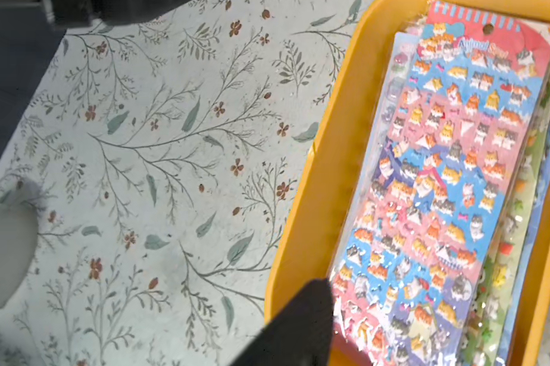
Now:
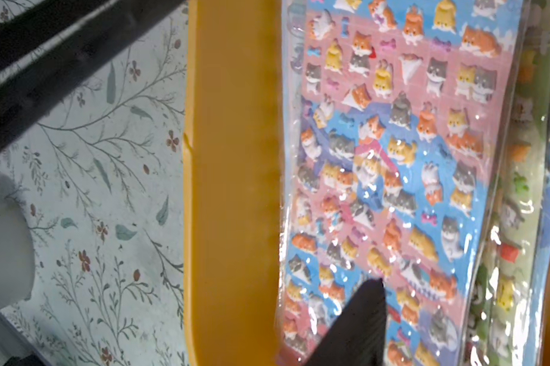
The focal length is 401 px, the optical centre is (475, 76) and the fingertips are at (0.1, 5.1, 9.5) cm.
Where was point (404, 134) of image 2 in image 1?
[454, 165]
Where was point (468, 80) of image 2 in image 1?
[501, 135]
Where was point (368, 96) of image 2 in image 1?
[435, 140]
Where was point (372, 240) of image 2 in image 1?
[417, 233]
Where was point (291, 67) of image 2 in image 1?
[381, 118]
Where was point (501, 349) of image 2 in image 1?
[492, 313]
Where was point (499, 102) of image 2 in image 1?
[517, 150]
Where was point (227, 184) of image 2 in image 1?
[323, 185]
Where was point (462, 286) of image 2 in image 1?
[480, 256]
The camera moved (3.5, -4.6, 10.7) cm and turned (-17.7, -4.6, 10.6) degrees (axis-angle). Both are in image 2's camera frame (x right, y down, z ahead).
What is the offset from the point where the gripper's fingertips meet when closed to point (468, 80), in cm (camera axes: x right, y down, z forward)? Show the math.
In image 1: (501, 135)
Lens distortion: small
Without the rotation = (501, 135) rotated by (17.7, 4.6, -10.6) degrees = (533, 2)
Disparity in y = 2 - 80 = -78 px
Pixels from centre = 2 - 76 = -74 px
Depth = (focal length · move down - pixels from centre · move ahead) / disparity = (401 · (-4.6) - (-74) · 10.7) / (-78) = (-1844.6 - (-791.8)) / (-78) = -1052.8 / (-78) = 13.5 cm
Right of the camera = (x - centre x) · depth / focal length = (468 - 475) · 13.5 / 401 = -0.2 cm
Down from the camera = (y - centre y) · depth / focal length = (80 - 76) · 13.5 / 401 = 0.1 cm
Offset = (right, down, depth) - fingertips = (-0.2, 0.1, 13.5) - (0.1, 5.1, 9.5) = (-0.3, -5.0, 4.0) cm
Would closing now pinch that exact spot? no
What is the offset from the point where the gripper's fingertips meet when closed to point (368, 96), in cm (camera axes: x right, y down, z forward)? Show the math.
In image 1: (435, 140)
Lens distortion: small
Without the rotation = (435, 140) rotated by (17.7, 4.6, -10.6) degrees = (468, 19)
Disparity in x = 468 - 368 = 100 px
Pixels from centre = 468 - 475 = -7 px
Depth = (focal length · move right - pixels from centre · move ahead) / disparity = (401 · 3.5 - (-7) · 10.7) / 100 = (1403.5 - (-74.9)) / 100 = 1478.4 / 100 = 14.8 cm
Right of the camera = (x - centre x) · depth / focal length = (368 - 475) · 14.8 / 401 = -3.9 cm
Down from the camera = (y - centre y) · depth / focal length = (96 - 76) · 14.8 / 401 = 0.7 cm
Offset = (right, down, depth) - fingertips = (-3.9, 0.7, 14.8) - (0.1, 5.1, 9.5) = (-4.0, -4.4, 5.3) cm
Would closing now pinch that exact spot? no
